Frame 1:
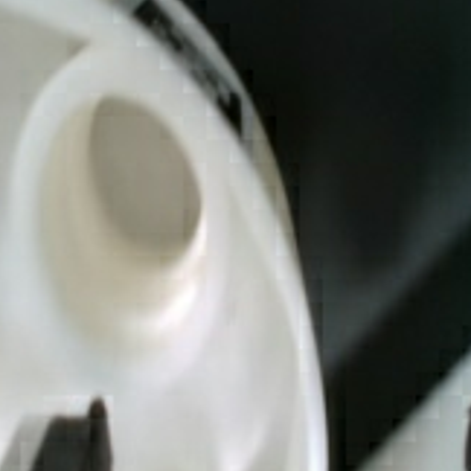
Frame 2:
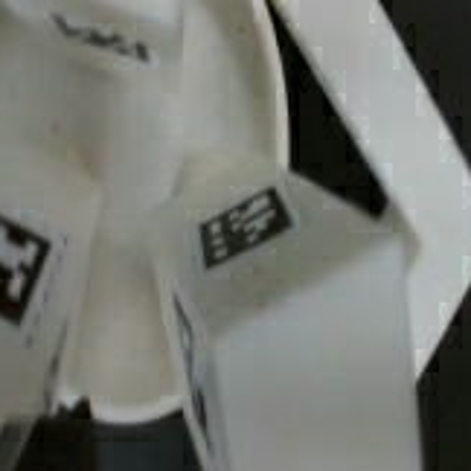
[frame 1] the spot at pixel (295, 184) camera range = 10.0cm.
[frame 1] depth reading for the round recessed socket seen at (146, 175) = 9.6cm.
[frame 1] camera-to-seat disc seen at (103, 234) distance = 9.8cm.
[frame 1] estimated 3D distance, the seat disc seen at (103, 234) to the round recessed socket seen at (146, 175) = 1.2cm.
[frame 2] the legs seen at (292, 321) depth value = 8.3cm.
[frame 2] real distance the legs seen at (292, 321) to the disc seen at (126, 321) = 10.6cm.
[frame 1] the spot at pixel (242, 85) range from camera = 9.5cm.
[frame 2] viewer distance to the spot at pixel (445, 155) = 15.3cm.
